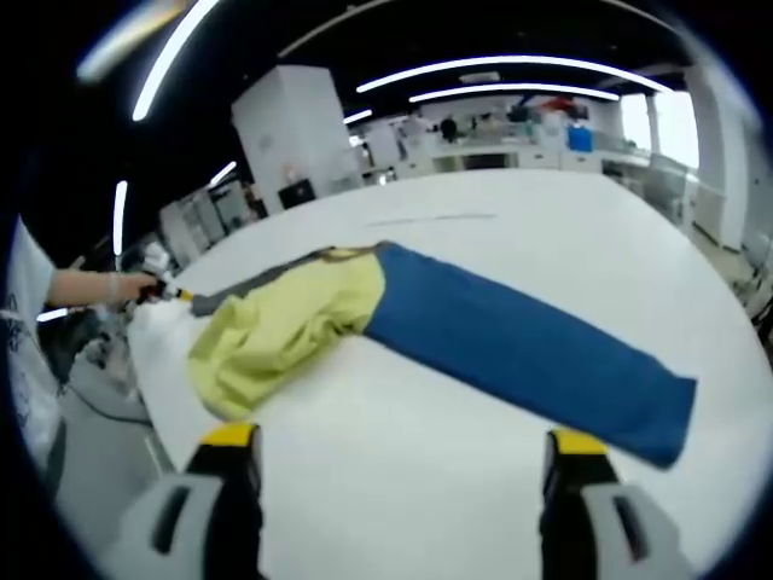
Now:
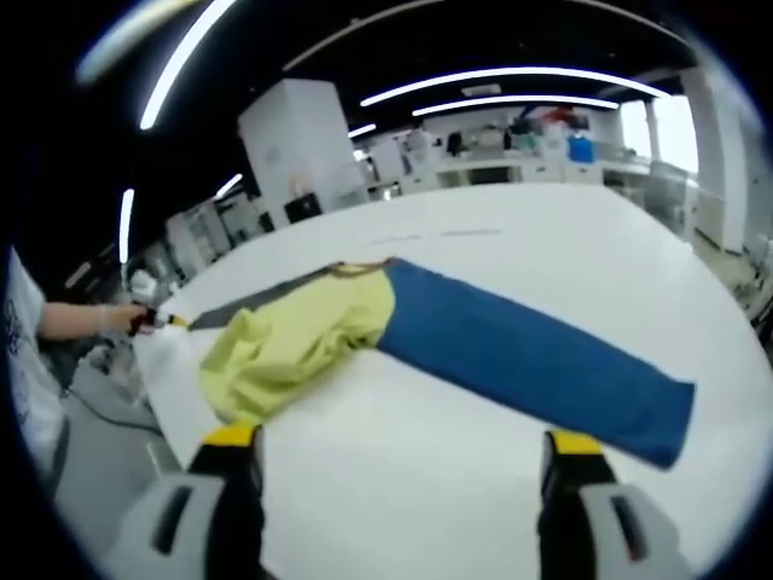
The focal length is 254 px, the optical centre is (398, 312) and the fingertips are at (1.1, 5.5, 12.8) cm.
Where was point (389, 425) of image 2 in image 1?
[376, 416]
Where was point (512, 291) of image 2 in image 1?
[507, 277]
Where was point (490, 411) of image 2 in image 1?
[484, 403]
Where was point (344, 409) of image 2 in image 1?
[330, 397]
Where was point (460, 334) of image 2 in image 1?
[452, 320]
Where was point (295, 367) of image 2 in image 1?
[279, 355]
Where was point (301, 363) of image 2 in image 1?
[285, 350]
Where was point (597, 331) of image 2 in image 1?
[595, 320]
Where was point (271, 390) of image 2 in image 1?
[256, 379]
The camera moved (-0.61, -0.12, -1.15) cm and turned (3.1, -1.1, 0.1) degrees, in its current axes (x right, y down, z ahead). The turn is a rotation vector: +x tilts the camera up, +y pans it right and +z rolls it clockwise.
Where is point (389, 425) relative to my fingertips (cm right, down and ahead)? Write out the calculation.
In image 1: (376, 416)
Lens distortion: small
With the camera's turn undone = (376, 416) rotated by (-3.1, 1.1, -0.1) degrees = (381, 432)
Parallax in x = 381 − 389 = -8 px, too small to triangulate
Depth by eye ≈ 18.3 cm
Right of the camera ≈ -0.7 cm
Down from the camera ≈ 8.8 cm
From the fingertips = (right, down, depth) − fingertips = (-0.7, 8.8, 18.3) − (1.1, 5.5, 12.8) = (-1.8, 3.3, 5.5) cm
Between the fingers? no
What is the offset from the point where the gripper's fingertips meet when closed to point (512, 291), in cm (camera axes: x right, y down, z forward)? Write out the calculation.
In image 1: (507, 277)
Lens distortion: small
With the camera's turn undone = (507, 277) rotated by (-3.1, 1.1, -0.1) degrees = (512, 290)
Parallax in y = 290 − 291 = -1 px, too small to triangulate
Depth by eye ≈ 28.2 cm
Right of the camera ≈ 13.7 cm
Down from the camera ≈ -2.5 cm
From the fingertips = (right, down, depth) − fingertips = (13.7, -2.5, 28.2) − (1.1, 5.5, 12.8) = (12.6, -8.0, 15.4) cm
Between the fingers? no
